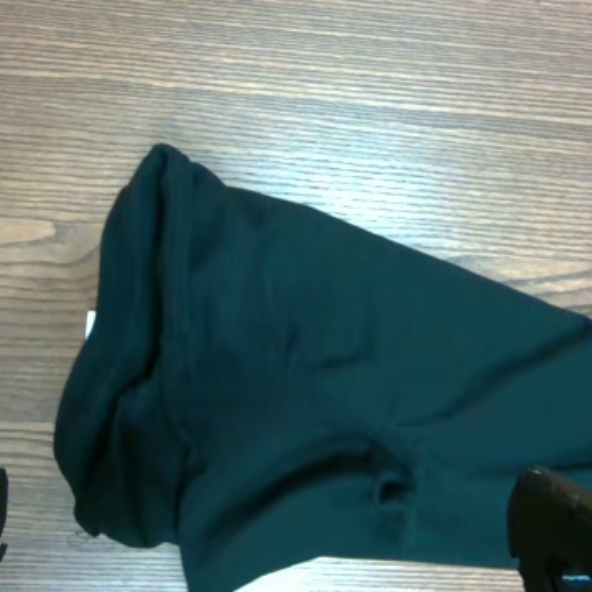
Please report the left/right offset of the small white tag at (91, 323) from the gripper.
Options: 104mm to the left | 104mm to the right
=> 104mm to the left
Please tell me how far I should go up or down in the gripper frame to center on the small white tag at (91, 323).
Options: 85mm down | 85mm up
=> 85mm down
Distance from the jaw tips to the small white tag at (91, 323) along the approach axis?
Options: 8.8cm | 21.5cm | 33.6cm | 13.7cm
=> 21.5cm
